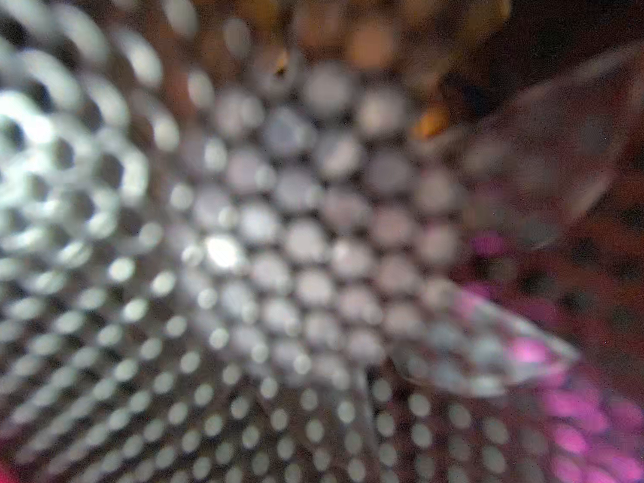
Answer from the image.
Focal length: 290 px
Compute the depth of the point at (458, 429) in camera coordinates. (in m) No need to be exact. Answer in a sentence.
Looking through the camera, the point at (458, 429) is about 0.07 m away.
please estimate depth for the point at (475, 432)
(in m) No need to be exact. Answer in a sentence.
Seen from the camera, the point at (475, 432) lies at a depth of 0.07 m.
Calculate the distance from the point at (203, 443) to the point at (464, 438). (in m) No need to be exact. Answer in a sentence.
The distance of the point at (203, 443) from the point at (464, 438) is about 0.06 m.
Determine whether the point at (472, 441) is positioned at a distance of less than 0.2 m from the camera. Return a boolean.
true
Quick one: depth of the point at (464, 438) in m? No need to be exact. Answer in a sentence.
The depth of the point at (464, 438) is 0.07 m.
